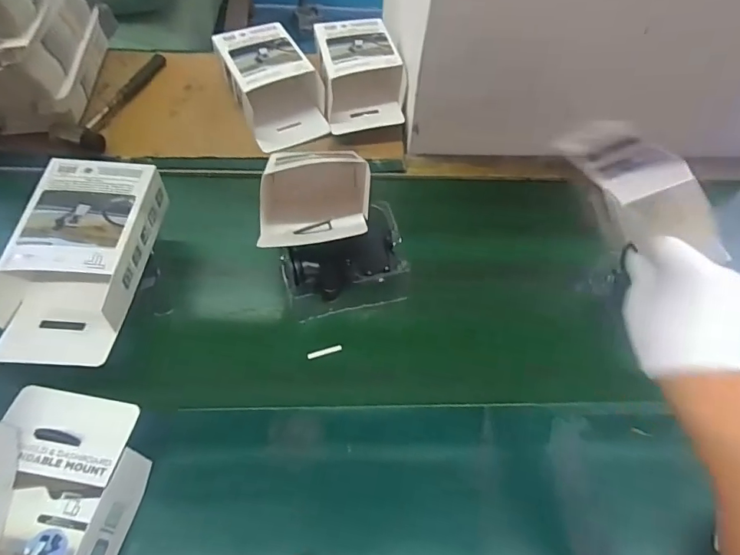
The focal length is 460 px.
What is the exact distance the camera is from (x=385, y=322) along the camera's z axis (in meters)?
0.631

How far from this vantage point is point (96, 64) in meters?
0.891

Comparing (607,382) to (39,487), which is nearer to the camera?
(39,487)

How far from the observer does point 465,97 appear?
806 millimetres

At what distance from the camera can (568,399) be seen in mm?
563

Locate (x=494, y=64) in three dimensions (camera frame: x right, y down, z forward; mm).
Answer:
(210, -357, 777)

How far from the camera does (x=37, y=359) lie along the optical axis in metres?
0.539

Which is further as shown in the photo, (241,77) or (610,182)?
(241,77)

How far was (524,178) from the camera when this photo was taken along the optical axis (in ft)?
2.606

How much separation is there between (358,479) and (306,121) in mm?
606

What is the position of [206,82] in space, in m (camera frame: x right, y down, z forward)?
(-0.317, -0.379, 0.899)

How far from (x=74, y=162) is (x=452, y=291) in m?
0.524

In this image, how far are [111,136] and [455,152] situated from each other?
0.620m

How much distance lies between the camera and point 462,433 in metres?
0.581

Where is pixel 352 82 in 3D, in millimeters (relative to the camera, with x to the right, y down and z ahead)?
(-31, -349, 829)

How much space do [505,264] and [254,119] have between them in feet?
1.648

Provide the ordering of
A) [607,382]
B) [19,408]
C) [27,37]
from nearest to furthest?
[19,408] < [607,382] < [27,37]

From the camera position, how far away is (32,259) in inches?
23.01

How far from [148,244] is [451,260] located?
1.311ft

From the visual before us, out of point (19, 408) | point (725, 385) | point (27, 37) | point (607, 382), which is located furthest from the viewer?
point (27, 37)

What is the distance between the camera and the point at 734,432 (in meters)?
0.333

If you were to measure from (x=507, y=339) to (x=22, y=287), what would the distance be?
0.605m

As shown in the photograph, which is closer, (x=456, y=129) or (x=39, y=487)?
(x=39, y=487)
